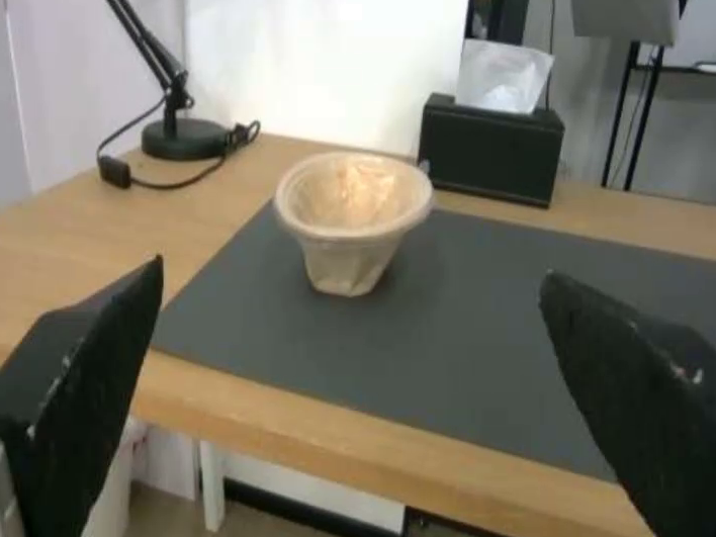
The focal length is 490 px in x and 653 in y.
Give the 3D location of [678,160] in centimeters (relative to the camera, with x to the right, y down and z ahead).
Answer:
(170.4, -43.1, 278.9)

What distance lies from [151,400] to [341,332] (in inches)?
6.35

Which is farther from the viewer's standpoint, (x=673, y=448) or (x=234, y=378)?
(x=234, y=378)

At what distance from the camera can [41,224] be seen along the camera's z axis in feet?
1.764

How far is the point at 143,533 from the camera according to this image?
1200 millimetres

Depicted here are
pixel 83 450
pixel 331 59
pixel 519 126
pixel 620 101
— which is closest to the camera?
pixel 83 450

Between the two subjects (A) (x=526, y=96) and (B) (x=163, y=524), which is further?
(B) (x=163, y=524)

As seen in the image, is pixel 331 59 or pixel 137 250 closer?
pixel 137 250

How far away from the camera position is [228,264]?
49.9 centimetres

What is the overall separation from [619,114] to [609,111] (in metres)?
0.197

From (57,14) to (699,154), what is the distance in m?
3.007

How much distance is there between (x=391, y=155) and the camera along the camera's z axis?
0.915 m

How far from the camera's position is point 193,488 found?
1299 millimetres

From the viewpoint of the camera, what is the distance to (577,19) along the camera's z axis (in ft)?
6.743

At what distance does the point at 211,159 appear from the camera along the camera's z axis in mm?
779

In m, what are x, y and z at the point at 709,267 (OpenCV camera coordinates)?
(0.420, 0.000, 0.625)

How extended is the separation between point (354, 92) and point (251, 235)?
423 millimetres

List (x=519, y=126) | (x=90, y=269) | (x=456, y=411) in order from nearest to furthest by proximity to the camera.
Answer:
(x=456, y=411) → (x=90, y=269) → (x=519, y=126)

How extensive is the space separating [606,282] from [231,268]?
0.403m

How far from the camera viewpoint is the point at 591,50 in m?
2.813

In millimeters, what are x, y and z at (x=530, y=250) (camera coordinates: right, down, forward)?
(203, -15, 603)

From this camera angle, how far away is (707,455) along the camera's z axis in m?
0.083

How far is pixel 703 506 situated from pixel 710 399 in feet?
0.043
